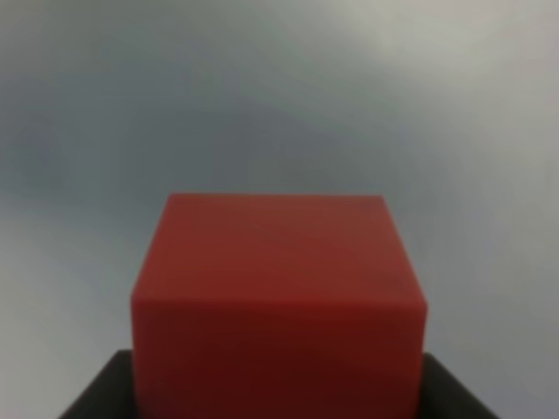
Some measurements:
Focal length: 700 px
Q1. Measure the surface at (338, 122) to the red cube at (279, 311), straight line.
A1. 11.1 centimetres.

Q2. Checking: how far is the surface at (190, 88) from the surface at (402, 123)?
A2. 6.1 centimetres.

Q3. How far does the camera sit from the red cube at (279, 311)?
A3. 9.9 centimetres.

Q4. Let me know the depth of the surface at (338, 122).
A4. 20.1 centimetres.

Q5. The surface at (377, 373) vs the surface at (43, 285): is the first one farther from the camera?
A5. Nope.

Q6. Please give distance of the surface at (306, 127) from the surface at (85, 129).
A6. 6.3 centimetres.

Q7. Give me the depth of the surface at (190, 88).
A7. 19.6 centimetres.

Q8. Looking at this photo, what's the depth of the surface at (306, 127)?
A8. 20.2 centimetres.

